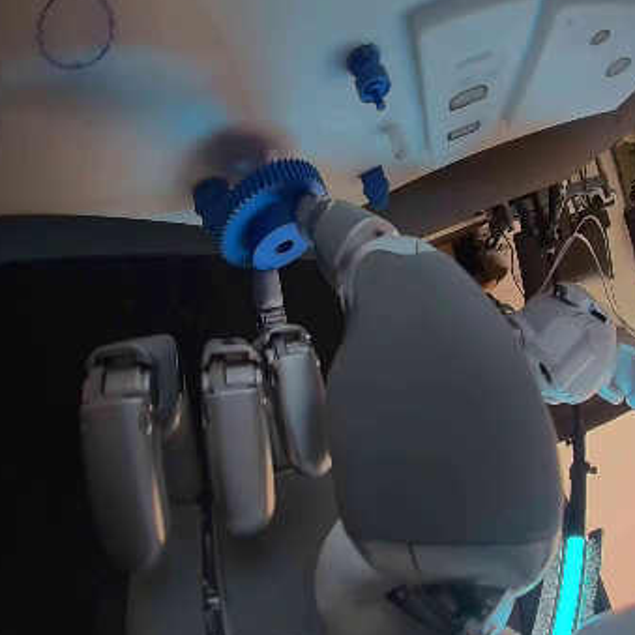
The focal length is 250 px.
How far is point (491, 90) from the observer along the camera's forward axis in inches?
3.83

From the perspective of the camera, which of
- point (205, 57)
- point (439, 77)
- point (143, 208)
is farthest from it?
point (143, 208)

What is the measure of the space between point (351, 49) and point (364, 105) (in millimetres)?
37

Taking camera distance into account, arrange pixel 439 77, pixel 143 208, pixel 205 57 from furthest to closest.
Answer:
pixel 143 208 → pixel 439 77 → pixel 205 57

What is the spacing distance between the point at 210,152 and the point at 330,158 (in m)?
0.079

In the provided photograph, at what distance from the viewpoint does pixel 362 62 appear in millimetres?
81

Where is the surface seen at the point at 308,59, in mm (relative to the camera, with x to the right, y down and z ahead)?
(-5, -80, 79)

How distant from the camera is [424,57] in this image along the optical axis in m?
0.077

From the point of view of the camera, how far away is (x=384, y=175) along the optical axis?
199mm

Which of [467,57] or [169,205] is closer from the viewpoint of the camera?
[467,57]

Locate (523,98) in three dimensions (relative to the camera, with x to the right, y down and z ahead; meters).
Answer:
(0.127, -0.112, 0.101)

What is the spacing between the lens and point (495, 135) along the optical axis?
6.09 inches

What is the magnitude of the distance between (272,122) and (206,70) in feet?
0.142

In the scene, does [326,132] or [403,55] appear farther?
[326,132]

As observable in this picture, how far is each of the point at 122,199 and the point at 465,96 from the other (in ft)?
0.630

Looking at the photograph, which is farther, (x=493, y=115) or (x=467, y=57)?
(x=493, y=115)

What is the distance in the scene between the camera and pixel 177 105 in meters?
0.077

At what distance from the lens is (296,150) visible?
5.35 inches

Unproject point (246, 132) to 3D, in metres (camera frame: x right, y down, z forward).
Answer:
(-0.036, -0.072, 0.108)

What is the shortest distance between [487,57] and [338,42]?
0.071 meters

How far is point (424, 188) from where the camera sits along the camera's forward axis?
0.271 m

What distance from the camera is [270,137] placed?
0.118 meters

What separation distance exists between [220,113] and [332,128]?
6.3 cm
